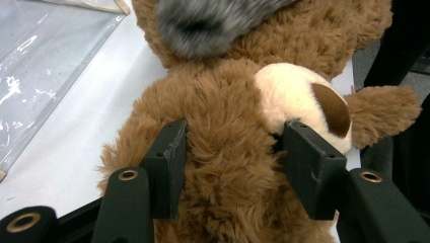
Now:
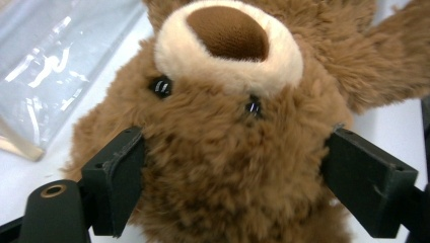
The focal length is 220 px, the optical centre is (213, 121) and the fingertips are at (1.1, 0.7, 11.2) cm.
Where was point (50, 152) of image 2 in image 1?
[11, 174]
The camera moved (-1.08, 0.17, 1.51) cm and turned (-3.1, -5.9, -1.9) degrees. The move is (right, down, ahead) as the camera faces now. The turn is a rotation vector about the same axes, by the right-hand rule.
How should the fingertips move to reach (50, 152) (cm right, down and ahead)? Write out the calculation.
In image 1: (11, 174)
Lens distortion: small
Without the rotation = (11, 174) rotated by (3.1, 5.9, 1.9) degrees = (50, 152)
Parallax in x = 50 - 50 = 0 px, too small to triangulate
Estimated depth ≈ 19.6 cm
Right of the camera ≈ -14.7 cm
Down from the camera ≈ 2.8 cm
Offset = (right, down, depth) - fingertips = (-14.7, 2.8, 19.6) - (1.1, 0.7, 11.2) = (-15.8, 2.1, 8.4) cm
Between the fingers? no
